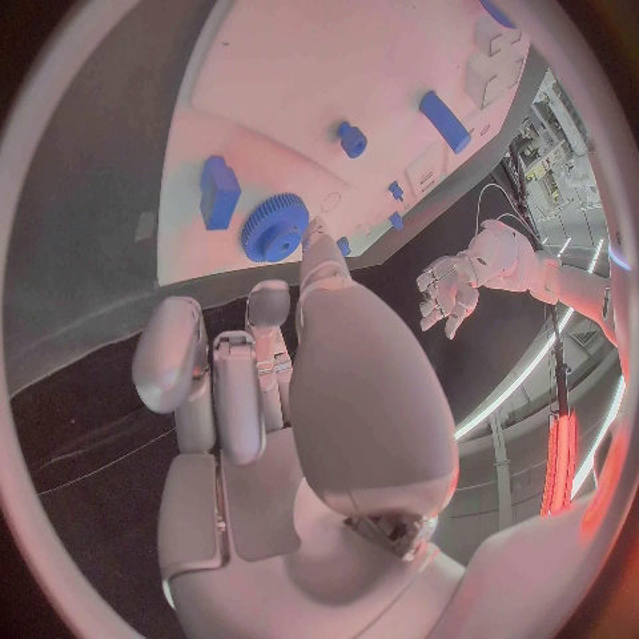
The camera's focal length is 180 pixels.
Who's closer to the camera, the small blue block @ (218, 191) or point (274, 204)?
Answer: the small blue block @ (218, 191)
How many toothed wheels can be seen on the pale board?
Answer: One
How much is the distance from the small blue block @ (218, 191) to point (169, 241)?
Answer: 2.4 inches
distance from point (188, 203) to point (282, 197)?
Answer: 2.6 inches
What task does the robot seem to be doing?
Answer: Handling parts on a board
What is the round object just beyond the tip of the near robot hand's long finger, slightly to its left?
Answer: A blue gear
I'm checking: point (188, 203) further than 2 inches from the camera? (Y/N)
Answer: Y
